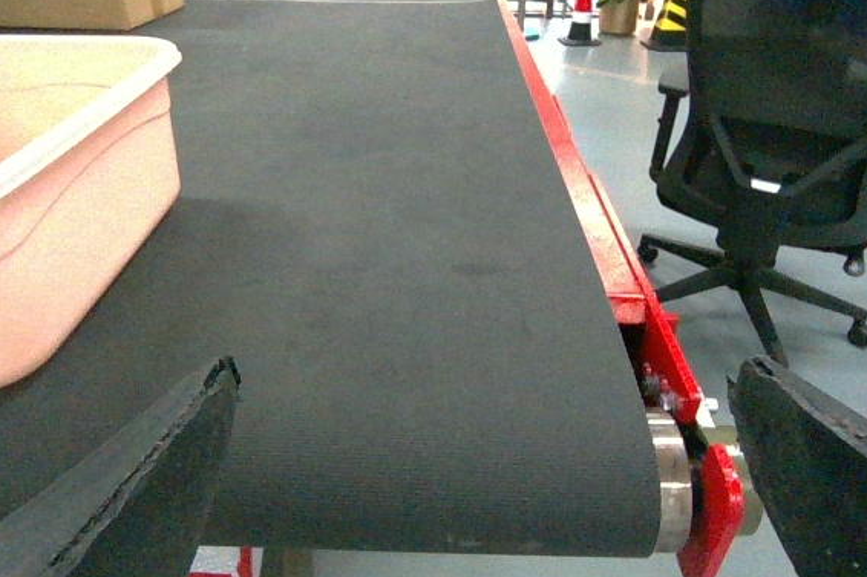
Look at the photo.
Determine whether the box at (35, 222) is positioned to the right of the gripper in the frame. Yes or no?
no
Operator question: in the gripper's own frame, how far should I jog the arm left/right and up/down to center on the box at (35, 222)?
24.3 cm left, 10.4 cm down
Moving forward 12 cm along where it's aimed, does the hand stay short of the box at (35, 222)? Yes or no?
yes
